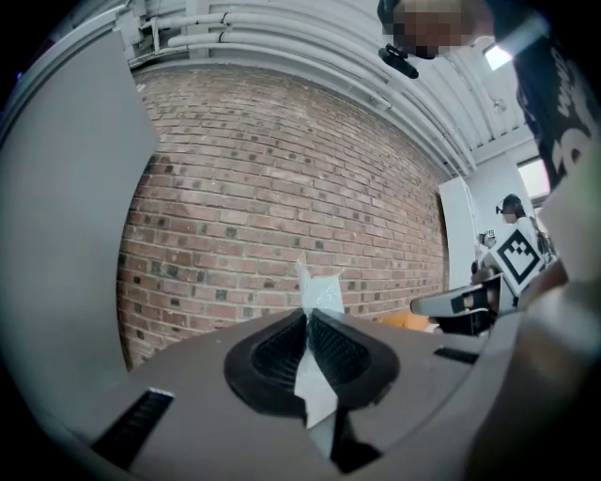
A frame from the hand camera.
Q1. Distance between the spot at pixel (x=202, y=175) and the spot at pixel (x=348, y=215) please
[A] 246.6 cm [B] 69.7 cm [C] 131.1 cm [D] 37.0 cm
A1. B

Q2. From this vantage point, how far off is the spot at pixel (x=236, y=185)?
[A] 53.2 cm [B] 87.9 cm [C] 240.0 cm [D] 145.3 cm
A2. A

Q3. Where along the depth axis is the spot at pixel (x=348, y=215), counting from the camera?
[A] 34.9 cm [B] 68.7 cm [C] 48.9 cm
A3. B

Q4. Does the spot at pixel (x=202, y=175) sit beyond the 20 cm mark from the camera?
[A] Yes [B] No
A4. A

